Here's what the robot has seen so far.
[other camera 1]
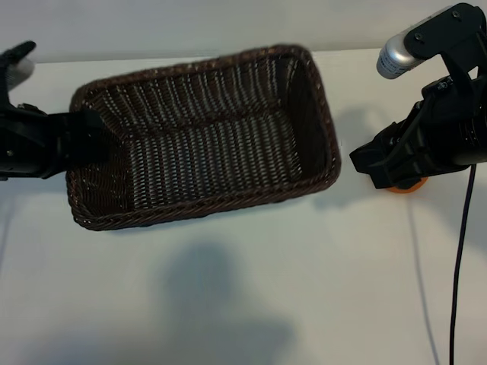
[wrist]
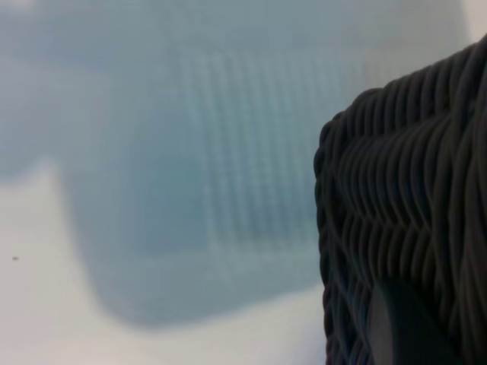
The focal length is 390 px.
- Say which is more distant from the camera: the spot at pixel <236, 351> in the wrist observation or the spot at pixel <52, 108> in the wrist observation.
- The spot at pixel <236, 351> in the wrist observation
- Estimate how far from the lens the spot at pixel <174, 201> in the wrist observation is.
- 21.6 cm
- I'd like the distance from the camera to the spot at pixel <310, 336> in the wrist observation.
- 25.0 cm
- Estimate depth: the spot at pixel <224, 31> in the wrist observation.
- 24.7 cm
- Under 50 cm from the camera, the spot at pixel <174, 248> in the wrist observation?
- Yes
